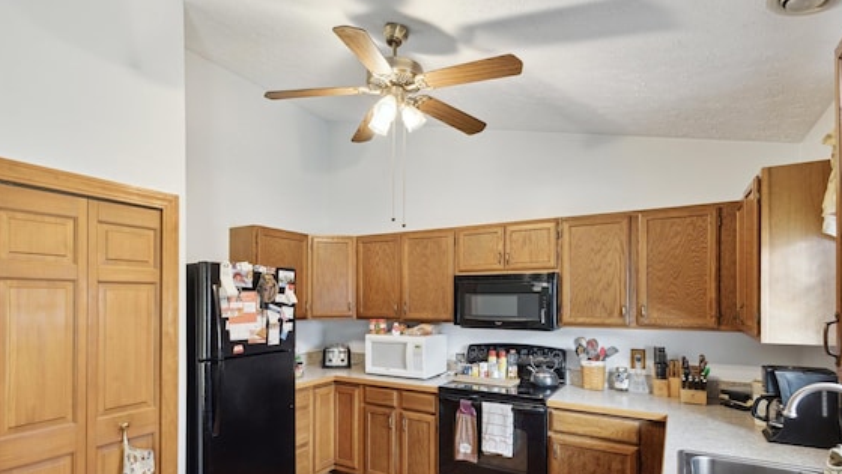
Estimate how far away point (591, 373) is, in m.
3.064
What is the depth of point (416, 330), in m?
3.582
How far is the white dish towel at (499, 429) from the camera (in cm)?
293.9
